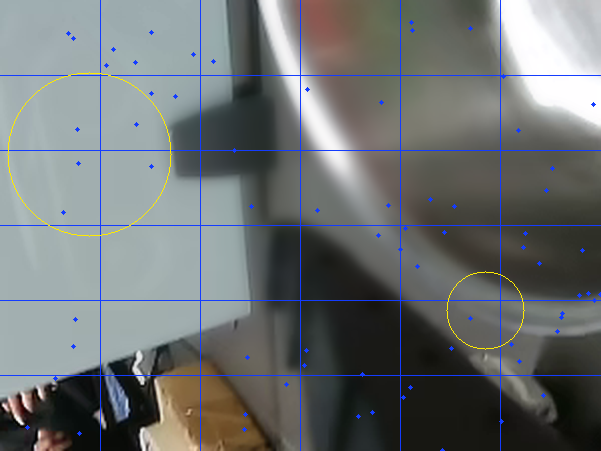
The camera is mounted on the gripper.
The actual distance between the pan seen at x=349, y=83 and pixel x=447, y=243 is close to 7.4 cm.
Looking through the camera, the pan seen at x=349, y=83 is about 30.7 cm away.
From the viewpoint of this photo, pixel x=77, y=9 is 48.0 cm away.
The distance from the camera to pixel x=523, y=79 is 31.9 cm.
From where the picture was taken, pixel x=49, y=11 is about 47.4 cm away.
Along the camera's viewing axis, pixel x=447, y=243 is 26.9 cm out.
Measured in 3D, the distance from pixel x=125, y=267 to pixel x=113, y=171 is 7.2 cm.
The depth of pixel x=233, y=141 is 53.0 cm.
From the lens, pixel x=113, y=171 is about 54.0 cm away.
